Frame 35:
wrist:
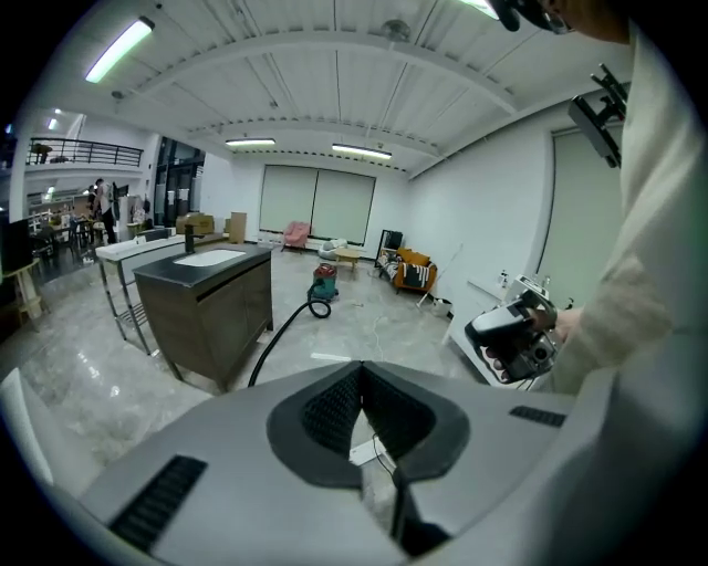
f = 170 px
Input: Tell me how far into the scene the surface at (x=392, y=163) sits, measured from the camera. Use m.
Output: 4.0 m.
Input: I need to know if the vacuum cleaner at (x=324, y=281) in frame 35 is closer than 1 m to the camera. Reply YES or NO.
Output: NO.
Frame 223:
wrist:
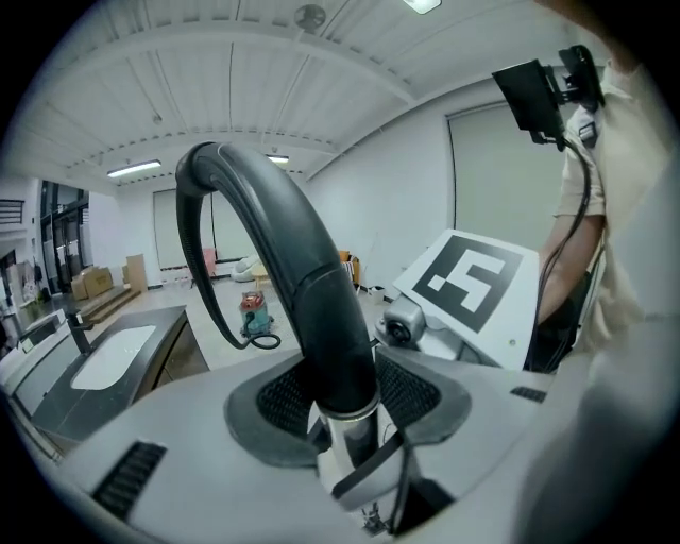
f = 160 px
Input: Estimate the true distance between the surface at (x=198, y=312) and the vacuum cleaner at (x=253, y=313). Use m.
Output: 1.4 m.
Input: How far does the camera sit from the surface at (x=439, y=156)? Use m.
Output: 1.5 m.
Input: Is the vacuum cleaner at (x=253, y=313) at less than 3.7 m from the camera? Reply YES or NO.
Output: YES.
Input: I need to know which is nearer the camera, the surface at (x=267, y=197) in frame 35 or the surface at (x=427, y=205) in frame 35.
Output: The surface at (x=427, y=205) in frame 35.
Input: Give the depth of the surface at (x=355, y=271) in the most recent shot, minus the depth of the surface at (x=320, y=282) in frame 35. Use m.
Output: 0.8 m.
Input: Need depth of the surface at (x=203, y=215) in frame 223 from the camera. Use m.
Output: 3.4 m.
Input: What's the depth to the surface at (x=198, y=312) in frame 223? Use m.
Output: 2.0 m.
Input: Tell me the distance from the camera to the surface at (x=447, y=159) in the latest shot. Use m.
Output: 1.5 m.
